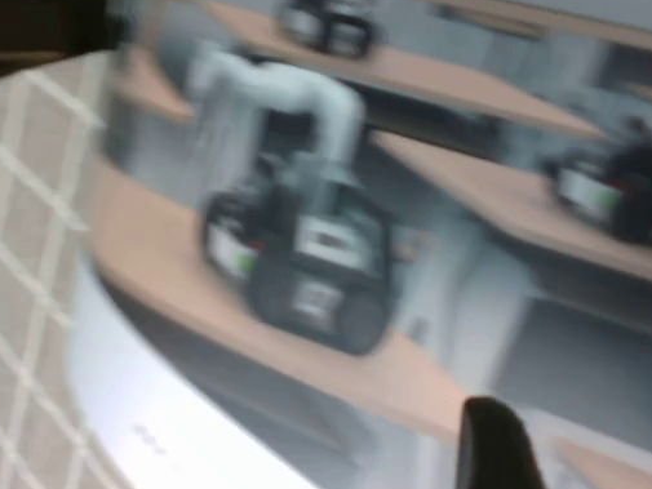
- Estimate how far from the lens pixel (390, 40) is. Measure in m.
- It's 0.167 m away.
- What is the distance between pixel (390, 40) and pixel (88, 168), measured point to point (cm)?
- Close to 15.1 cm.
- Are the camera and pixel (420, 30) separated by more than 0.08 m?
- yes
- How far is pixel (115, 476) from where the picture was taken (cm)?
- It's roughly 28.7 cm from the lens.
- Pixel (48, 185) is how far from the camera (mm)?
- Close to 305 mm.
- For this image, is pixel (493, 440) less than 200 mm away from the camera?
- yes
